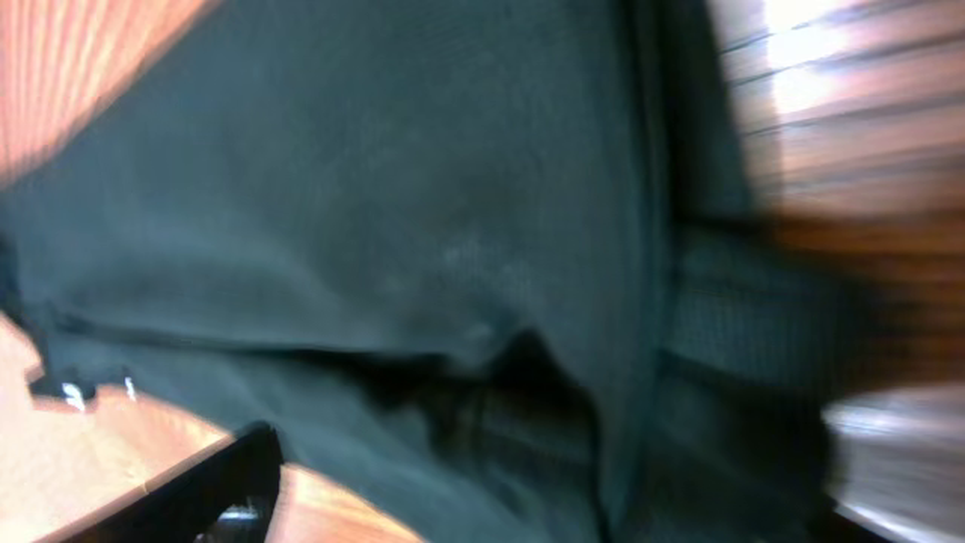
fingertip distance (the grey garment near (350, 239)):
5.9 centimeters
